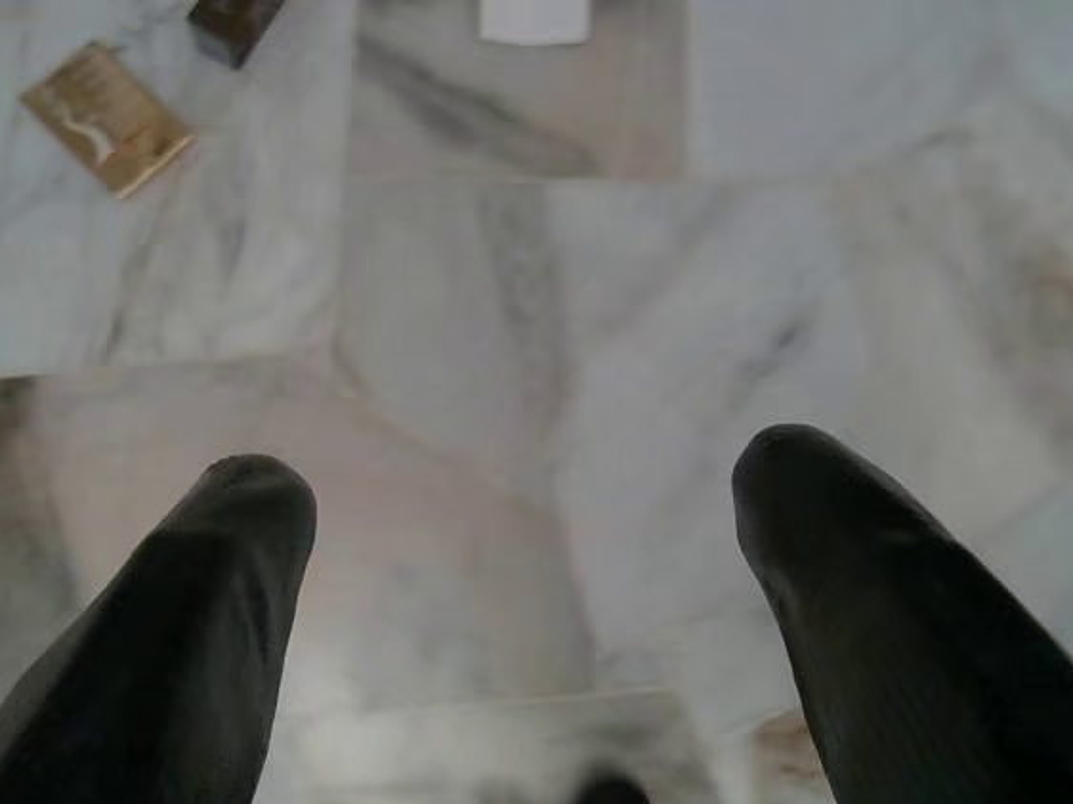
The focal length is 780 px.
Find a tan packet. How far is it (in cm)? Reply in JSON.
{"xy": [107, 117], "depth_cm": 70.9}
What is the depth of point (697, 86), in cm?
76.4
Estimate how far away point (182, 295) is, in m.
0.688
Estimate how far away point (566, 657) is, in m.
0.648
